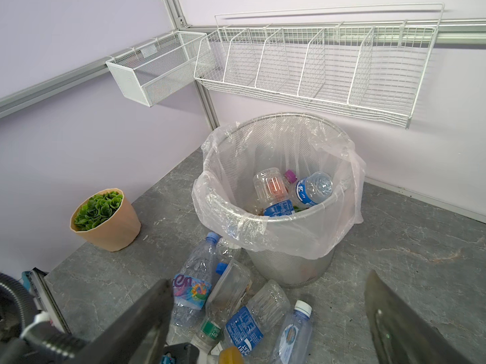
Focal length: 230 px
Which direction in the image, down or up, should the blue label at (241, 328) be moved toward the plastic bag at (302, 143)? up
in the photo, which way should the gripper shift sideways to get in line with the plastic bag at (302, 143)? right
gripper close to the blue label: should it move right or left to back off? right
